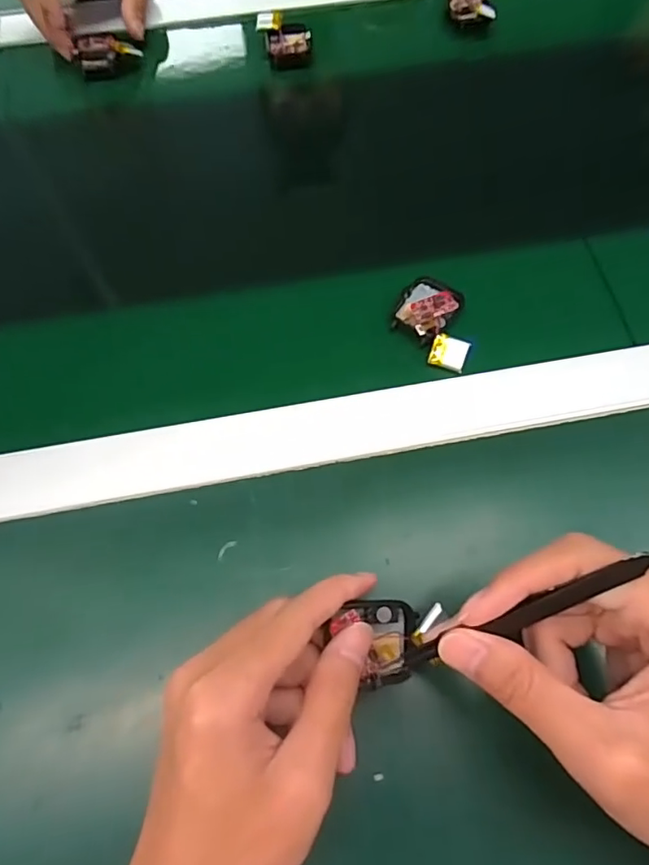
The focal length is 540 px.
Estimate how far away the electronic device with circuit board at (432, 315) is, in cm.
34.9
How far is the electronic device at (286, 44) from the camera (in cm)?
46.5
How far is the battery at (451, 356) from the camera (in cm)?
33.6
